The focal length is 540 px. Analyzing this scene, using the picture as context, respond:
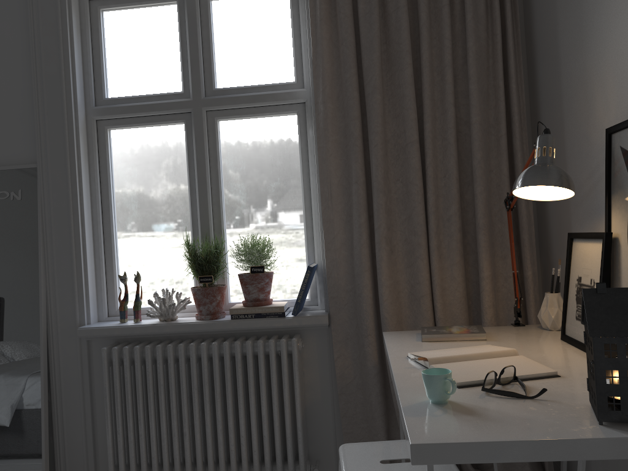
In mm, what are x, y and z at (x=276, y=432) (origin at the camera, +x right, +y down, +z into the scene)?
(-154, 808, 2215)

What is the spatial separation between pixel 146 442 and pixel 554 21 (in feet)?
7.53

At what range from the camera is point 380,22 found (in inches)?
88.1

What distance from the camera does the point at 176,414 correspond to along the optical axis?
7.40ft

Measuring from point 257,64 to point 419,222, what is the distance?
41.2 inches

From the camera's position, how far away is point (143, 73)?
2526mm

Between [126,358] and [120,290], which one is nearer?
[126,358]

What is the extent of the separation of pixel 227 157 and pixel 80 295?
0.89 meters

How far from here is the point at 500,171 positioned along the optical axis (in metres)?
2.15

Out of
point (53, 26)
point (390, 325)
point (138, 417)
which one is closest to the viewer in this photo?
point (390, 325)

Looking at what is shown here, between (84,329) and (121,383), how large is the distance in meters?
0.28

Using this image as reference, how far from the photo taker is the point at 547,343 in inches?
65.1

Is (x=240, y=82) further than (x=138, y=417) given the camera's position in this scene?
Yes

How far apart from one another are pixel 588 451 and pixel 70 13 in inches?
101

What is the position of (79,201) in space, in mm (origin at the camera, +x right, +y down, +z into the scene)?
(-1042, -143, 2416)

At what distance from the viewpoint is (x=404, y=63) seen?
2.17m

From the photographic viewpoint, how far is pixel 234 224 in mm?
2489

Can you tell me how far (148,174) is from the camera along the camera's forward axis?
2.52m

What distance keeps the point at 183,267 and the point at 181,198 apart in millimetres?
320

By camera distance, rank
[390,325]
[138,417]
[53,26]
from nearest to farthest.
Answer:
[390,325], [138,417], [53,26]

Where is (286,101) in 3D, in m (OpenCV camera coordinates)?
(-0.12, -0.59, 2.42)

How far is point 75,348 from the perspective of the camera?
2400 mm
